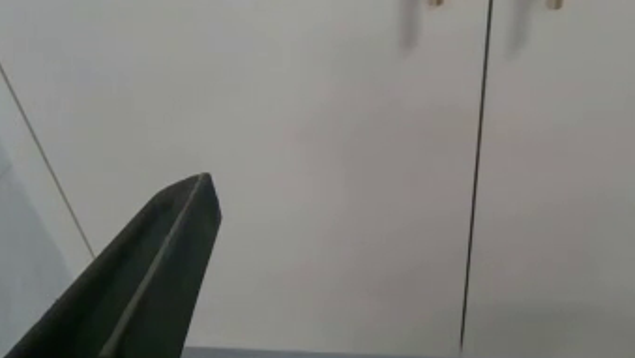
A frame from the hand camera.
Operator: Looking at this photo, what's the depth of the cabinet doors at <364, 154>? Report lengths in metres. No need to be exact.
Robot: 0.55 metres.
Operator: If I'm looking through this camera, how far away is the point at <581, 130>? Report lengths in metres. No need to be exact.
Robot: 0.50 metres.
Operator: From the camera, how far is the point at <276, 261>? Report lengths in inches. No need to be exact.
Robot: 26 inches.
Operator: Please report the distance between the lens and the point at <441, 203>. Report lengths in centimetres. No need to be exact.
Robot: 58 centimetres.
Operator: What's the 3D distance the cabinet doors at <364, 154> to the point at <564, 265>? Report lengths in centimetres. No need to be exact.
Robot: 25 centimetres.
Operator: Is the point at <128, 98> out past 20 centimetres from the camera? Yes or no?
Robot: Yes.
